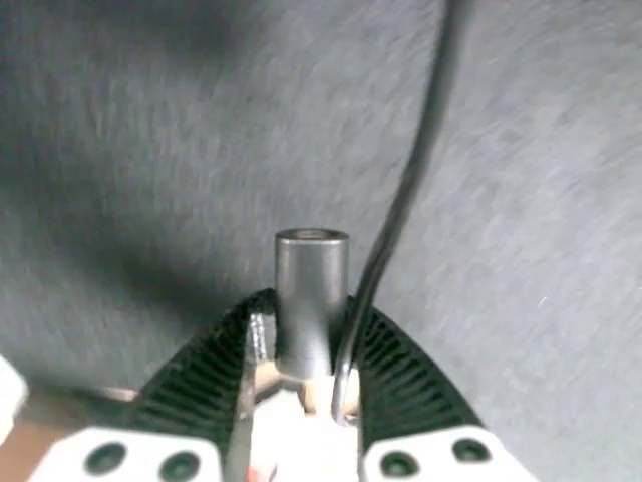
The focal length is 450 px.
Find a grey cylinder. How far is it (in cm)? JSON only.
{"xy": [311, 255], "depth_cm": 10.6}
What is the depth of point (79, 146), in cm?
18.5
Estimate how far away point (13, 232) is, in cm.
20.9
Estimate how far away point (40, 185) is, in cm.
19.6
